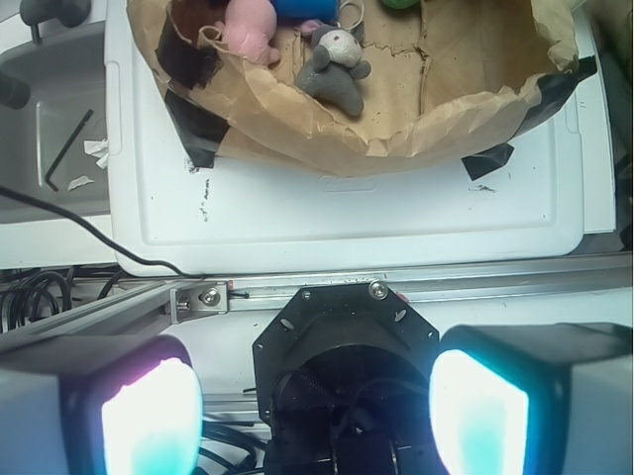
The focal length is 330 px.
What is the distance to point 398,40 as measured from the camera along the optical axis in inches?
10.61

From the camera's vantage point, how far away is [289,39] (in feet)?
0.900

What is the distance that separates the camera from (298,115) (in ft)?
0.536

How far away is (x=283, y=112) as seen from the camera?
16.3cm

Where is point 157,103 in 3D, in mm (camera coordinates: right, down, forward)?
(-140, -135, 310)

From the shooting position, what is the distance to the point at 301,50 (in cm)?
27.3

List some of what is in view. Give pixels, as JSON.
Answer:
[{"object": "green ball", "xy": [398, 5]}, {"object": "paper bag", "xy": [326, 142]}]

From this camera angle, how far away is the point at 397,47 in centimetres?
27.0

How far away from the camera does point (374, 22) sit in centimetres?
26.9

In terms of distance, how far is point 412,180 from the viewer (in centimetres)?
29.4
